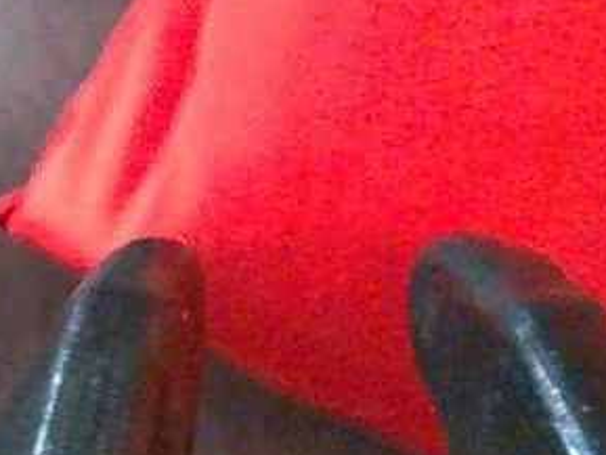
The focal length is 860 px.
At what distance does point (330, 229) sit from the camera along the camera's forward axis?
0.13 m

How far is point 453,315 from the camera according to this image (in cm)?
8.9

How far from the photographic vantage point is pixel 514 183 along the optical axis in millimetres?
127

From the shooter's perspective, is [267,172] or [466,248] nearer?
[466,248]

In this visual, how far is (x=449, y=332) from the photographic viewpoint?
9.1cm

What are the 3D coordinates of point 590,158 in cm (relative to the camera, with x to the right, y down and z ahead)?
(4.1, -1.0, 12.6)

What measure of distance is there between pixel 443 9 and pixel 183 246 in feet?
0.19

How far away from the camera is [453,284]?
3.57 inches

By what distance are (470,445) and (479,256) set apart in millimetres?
20

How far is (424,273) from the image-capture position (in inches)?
4.03

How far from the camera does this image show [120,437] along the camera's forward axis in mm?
62

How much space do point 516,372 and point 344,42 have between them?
73 millimetres

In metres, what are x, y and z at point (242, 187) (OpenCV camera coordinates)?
(-0.010, -0.006, 0.135)

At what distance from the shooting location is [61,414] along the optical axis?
63 millimetres

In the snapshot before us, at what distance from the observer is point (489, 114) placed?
12.7 cm

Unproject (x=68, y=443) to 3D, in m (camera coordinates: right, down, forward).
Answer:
(-0.017, 0.016, 0.061)

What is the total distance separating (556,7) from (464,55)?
0.01 m

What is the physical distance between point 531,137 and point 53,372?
83mm

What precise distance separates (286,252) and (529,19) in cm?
5.0
